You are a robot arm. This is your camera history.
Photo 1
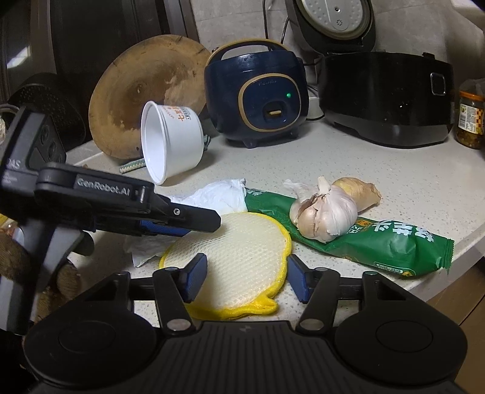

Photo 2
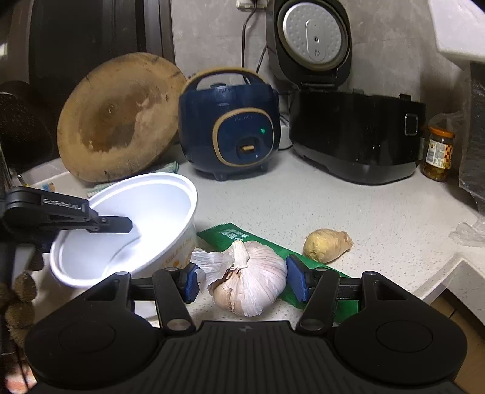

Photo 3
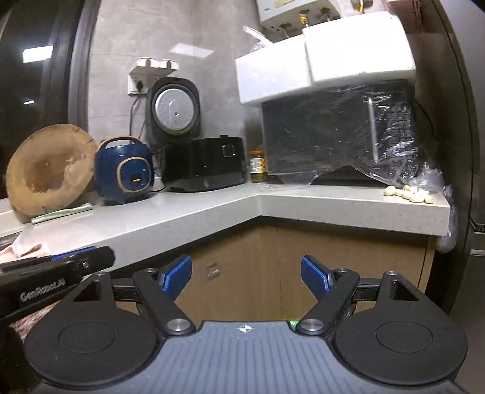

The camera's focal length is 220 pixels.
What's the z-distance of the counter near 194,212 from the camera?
409 millimetres
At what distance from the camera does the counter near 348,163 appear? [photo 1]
266 millimetres
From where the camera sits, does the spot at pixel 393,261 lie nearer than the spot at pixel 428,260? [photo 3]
no
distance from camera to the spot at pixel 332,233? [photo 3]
448 millimetres
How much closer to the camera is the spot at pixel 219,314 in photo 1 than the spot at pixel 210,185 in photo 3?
590 millimetres
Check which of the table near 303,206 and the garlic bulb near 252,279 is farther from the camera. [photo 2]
the table
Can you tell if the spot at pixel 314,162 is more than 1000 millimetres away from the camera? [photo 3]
no
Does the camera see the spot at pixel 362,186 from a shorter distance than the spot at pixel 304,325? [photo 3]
no
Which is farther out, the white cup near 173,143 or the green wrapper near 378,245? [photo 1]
the white cup
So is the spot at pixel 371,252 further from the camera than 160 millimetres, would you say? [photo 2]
yes
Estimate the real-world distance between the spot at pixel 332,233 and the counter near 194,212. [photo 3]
289 millimetres
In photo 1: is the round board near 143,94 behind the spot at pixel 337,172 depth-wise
yes
